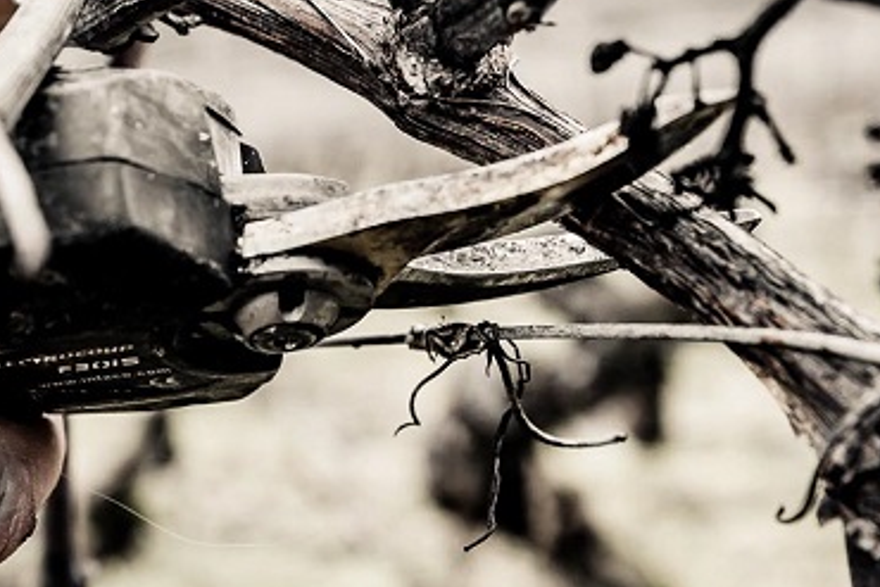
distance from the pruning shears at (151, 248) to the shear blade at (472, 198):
58 mm.
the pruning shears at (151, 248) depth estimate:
261 mm.
